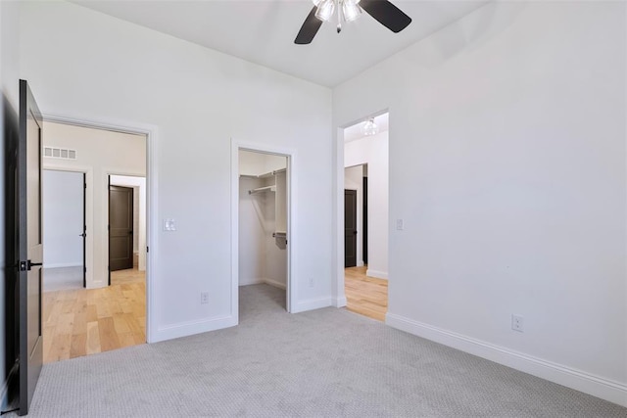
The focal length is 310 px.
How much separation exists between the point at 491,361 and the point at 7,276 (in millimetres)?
3655

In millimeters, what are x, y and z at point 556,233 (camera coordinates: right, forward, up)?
(1780, 2281, -179)

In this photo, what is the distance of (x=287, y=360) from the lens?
8.54ft

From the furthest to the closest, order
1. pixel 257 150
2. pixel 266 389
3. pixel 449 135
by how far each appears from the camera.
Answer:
pixel 257 150 → pixel 449 135 → pixel 266 389

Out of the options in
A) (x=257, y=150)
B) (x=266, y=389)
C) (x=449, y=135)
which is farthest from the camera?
(x=257, y=150)

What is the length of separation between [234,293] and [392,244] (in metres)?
1.85

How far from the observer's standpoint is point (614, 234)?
2035 mm

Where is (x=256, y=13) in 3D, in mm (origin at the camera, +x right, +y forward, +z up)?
(-513, 2791, 1753)

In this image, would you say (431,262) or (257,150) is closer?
(431,262)

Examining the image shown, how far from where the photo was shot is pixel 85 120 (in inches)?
108

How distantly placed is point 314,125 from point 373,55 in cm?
115

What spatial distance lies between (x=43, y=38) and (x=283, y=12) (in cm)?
200

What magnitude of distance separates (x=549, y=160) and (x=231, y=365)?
2920mm

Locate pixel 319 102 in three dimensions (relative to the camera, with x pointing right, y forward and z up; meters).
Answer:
(0.09, 4.32, 1.48)

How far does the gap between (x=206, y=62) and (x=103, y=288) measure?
4.24 metres

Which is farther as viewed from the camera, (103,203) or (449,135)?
(103,203)

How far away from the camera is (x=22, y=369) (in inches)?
71.1

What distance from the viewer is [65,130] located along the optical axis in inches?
199

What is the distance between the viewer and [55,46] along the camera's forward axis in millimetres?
2613

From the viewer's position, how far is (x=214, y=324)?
334 cm

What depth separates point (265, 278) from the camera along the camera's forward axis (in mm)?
5754

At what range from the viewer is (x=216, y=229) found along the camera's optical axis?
3398 mm

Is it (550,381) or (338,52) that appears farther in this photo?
(338,52)
